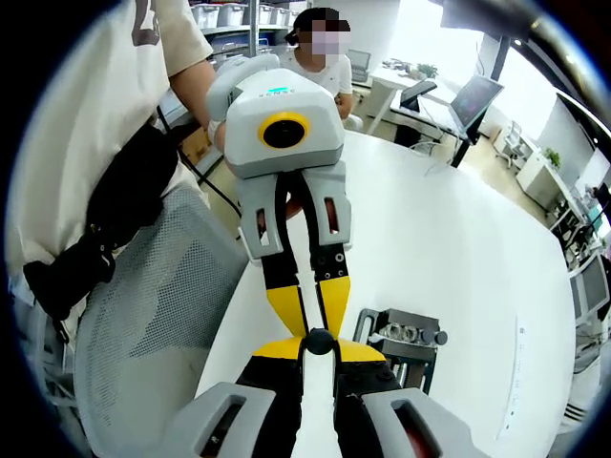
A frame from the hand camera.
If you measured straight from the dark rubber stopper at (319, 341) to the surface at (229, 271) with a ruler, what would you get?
235 millimeters.

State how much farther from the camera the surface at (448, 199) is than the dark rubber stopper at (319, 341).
301 millimeters.

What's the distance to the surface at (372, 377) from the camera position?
65 millimeters.

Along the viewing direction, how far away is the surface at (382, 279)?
297 millimeters.

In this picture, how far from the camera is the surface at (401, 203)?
387 millimeters.

